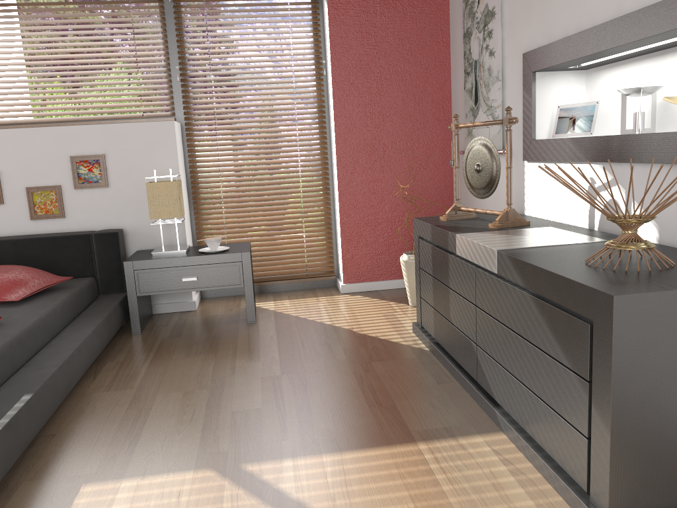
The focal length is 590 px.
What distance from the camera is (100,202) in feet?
11.9

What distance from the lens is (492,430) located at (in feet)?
6.51

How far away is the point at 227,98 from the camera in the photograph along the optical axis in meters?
3.90

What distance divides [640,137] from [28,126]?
11.4 feet

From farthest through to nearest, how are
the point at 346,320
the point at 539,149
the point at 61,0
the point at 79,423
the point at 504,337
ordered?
the point at 61,0 > the point at 346,320 > the point at 539,149 > the point at 79,423 > the point at 504,337

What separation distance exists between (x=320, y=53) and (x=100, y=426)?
9.00ft

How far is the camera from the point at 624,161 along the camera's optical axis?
2.11m

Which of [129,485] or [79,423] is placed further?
[79,423]

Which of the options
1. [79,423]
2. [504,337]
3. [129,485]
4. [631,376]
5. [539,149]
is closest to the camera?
[631,376]

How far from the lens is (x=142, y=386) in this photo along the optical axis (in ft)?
8.38

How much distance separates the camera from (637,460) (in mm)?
1395

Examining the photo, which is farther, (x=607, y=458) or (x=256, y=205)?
(x=256, y=205)

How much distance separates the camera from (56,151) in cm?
353

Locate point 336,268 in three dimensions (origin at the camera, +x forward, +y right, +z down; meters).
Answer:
(4.21, -0.01, 0.11)

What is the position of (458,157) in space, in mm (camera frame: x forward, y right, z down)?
(2773, 568, -455)

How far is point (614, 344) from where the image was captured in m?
1.34

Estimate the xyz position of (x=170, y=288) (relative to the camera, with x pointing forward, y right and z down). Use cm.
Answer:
(332, -95, 19)

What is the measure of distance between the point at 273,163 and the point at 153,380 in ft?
6.07

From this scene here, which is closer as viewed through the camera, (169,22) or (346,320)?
(346,320)

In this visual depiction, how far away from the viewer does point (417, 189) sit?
157 inches

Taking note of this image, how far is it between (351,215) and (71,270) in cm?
177

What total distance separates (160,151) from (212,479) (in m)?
2.37

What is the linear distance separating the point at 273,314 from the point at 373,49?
181cm
